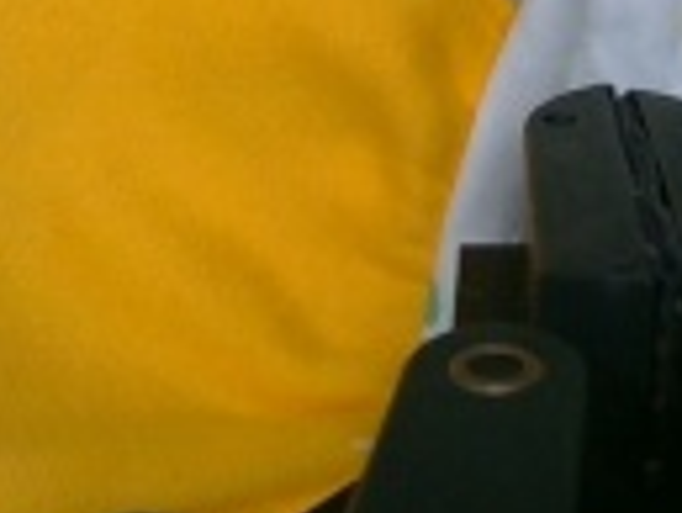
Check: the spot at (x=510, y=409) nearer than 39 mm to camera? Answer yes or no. No.
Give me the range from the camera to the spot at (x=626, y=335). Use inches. Maybe 3 in.
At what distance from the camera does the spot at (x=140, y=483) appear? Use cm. About 9 cm from the camera.
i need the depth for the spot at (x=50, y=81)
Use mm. The spot at (x=50, y=81) sits about 117 mm away.
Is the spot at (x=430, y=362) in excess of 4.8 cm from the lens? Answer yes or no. Yes.
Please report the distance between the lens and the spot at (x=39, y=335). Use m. Its depth is about 0.09 m.
